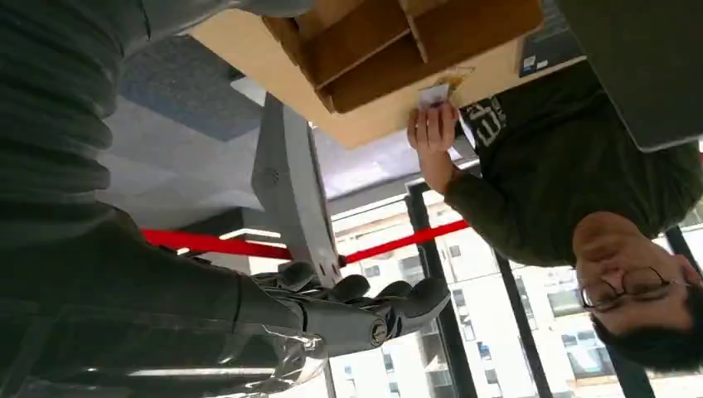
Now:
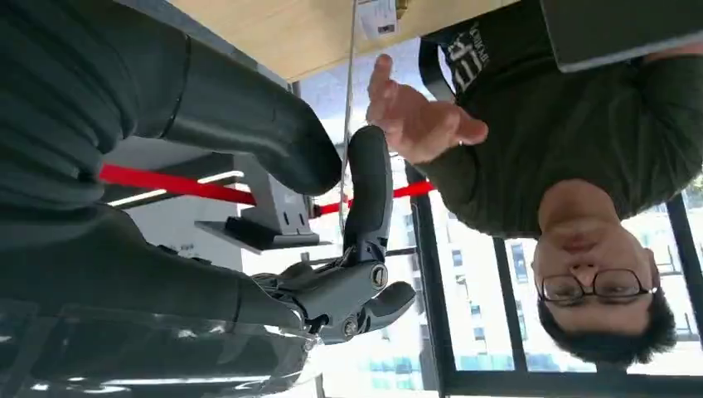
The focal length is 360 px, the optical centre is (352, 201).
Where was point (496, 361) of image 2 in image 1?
out of view
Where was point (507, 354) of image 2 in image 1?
[527, 393]
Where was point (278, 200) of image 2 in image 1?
[313, 251]
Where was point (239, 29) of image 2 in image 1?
[326, 114]
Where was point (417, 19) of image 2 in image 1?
[463, 97]
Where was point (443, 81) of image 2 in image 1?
[465, 138]
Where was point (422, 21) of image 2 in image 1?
[466, 98]
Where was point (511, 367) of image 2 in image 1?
out of view
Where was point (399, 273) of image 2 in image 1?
hidden
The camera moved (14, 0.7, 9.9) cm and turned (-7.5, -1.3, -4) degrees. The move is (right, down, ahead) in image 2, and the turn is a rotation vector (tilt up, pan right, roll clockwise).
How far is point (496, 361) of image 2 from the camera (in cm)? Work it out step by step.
Same point in image 1: out of view, so can't triangulate
Depth by eye ≈ 269.6 cm
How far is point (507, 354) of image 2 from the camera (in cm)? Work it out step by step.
Same point in image 1: (527, 393)
Lens distortion: small
Without the rotation = (527, 393) rotated by (7.5, 1.3, 4) degrees = (515, 349)
Disparity in x = 515 - 507 = 8 px, too small to triangulate
Depth by eye ≈ 267.2 cm
